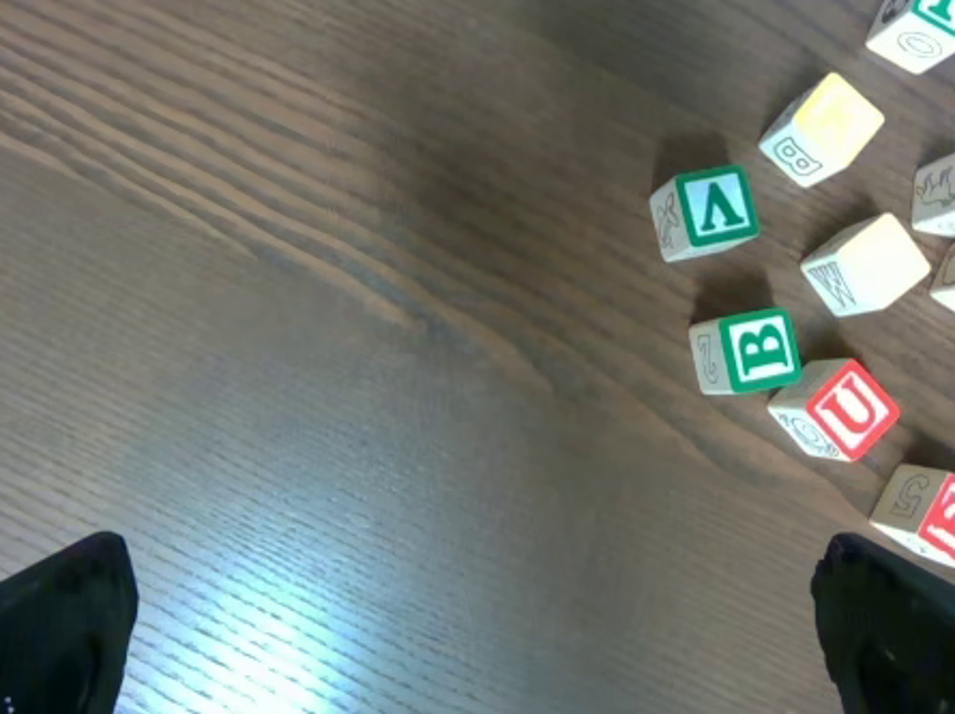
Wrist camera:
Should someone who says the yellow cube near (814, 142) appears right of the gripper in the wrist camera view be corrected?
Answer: no
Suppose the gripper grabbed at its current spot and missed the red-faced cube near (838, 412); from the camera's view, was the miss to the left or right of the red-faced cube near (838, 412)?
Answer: left
